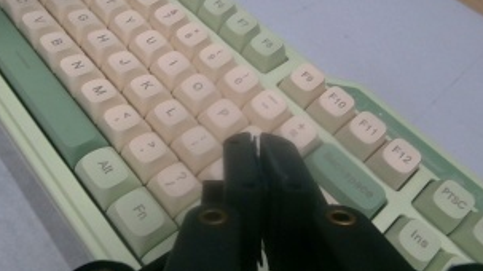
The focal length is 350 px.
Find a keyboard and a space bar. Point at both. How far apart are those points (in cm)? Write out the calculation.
Keyboard: pixel (125, 67), depth ≈ 16.3 cm
Space bar: pixel (72, 133), depth ≈ 14.1 cm
Offset across the image ≈ 3.5 cm
Depth offset = 16.3 - 14.1 = 2.2 cm
Distance = sqrt(offset across the image^2 + depth offset^2) = sqrt(3.5^2 + 2.2^2) = 4.1 cm
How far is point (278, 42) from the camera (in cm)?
18.0
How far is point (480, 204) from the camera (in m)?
0.151
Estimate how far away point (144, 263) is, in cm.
12.4
